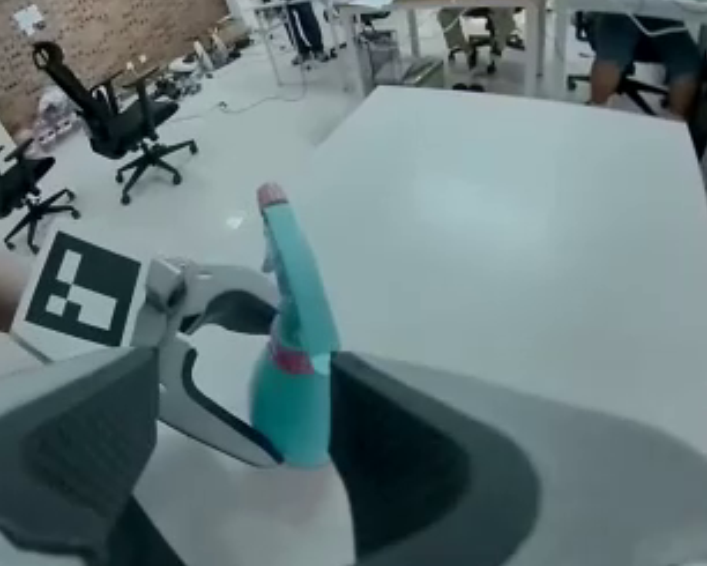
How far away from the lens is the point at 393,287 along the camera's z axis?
0.41m

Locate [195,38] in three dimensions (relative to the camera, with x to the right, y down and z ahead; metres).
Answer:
(-2.087, -3.398, 3.716)

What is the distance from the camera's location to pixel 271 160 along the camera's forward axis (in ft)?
6.17

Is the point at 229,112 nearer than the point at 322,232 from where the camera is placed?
No

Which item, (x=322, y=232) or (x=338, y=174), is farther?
(x=338, y=174)

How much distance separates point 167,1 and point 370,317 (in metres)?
5.14

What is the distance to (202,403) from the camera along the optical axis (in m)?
0.20

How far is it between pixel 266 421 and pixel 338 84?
2.64 m

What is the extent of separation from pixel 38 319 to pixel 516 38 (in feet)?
10.08

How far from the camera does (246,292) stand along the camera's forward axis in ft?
0.80

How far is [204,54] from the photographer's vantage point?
3.09 meters

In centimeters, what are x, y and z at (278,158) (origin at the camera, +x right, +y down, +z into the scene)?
(-41.2, -70.7, 188.8)

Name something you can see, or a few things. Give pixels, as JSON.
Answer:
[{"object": "bottle", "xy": [292, 382]}]

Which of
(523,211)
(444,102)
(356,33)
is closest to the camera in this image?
(523,211)

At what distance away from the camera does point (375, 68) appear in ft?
5.90

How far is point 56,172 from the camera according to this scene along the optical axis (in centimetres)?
230.6

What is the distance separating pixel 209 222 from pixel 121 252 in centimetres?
160.7

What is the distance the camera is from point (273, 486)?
29.6 centimetres
